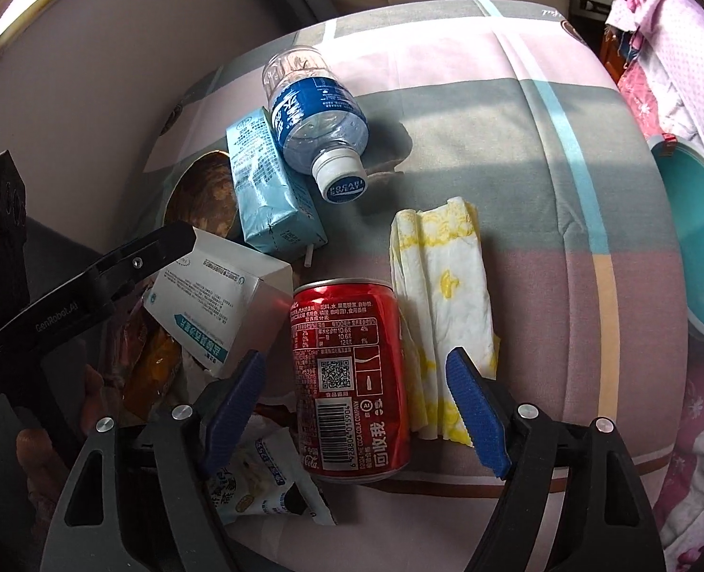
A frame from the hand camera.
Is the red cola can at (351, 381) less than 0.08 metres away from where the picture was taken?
no
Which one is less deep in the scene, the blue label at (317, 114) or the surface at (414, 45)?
the blue label at (317, 114)
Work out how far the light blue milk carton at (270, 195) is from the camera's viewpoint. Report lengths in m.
0.17 metres
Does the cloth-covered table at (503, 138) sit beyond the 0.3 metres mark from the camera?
no
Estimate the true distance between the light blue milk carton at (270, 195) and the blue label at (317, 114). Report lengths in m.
0.06 metres
